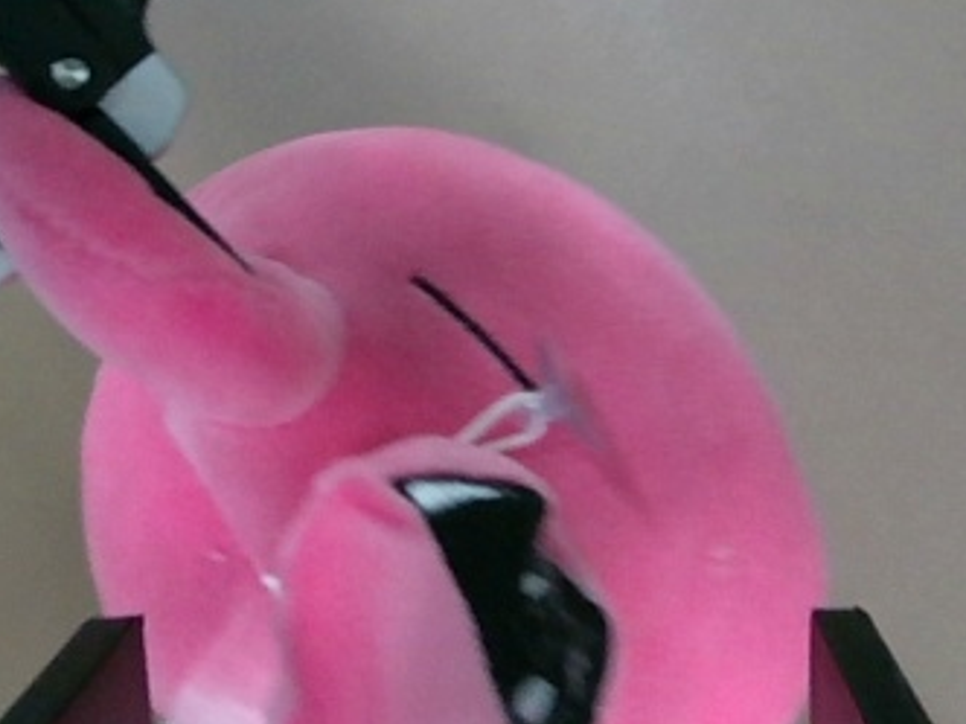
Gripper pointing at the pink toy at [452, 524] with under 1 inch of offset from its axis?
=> yes
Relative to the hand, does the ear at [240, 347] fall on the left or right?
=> Hmm, left.
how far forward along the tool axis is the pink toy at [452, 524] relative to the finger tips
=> Estimated 0.8 centimeters.
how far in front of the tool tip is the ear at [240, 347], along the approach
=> I'd say 1.7 centimeters.
